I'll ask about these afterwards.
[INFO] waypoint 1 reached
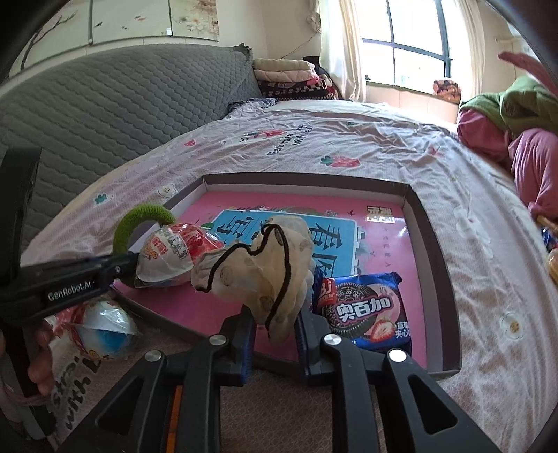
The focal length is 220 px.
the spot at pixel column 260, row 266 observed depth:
9.8 cm
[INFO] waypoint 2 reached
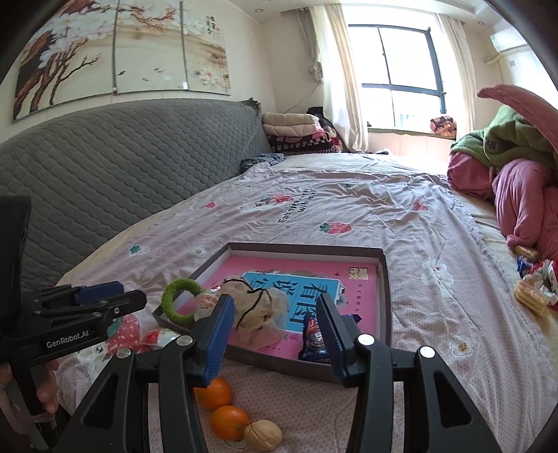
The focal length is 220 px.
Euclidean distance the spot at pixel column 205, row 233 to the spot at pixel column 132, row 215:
44.0 cm
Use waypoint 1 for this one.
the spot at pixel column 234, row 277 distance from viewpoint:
10.1 cm
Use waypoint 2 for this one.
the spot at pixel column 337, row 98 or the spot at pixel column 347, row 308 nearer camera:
the spot at pixel column 347, row 308
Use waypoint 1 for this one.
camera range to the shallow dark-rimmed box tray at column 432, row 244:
14.6 cm
